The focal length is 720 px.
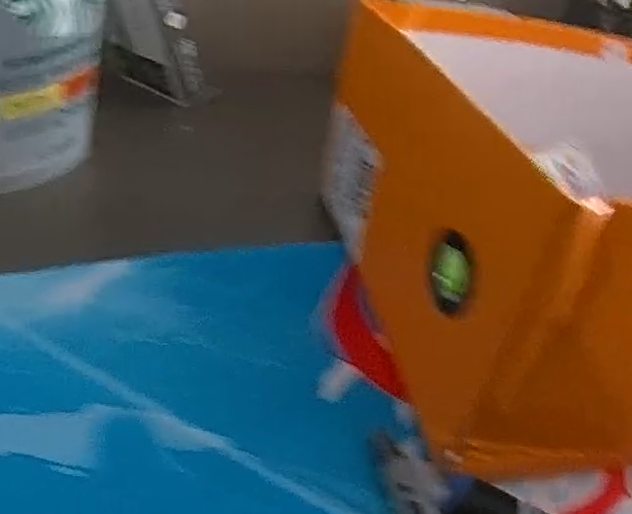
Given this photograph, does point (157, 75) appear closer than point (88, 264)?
No

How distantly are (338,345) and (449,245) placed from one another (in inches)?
2.69

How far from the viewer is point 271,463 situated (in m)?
0.214

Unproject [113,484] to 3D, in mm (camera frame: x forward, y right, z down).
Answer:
(200, -60, 65)

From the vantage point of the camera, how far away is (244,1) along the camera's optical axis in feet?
1.621

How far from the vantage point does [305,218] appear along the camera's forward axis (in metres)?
0.346

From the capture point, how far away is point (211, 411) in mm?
230

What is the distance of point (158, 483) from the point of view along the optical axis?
0.203 meters

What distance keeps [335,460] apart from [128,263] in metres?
0.130

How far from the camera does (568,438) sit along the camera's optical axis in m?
0.206

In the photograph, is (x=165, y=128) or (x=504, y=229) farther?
(x=165, y=128)

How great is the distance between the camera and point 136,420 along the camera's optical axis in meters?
0.223

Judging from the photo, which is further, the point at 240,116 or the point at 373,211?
the point at 240,116

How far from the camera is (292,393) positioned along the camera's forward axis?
24.2 cm

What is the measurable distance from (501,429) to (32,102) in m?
0.261

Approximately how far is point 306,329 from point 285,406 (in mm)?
42

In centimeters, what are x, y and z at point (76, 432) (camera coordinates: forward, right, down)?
(21.5, -7.6, 5.3)
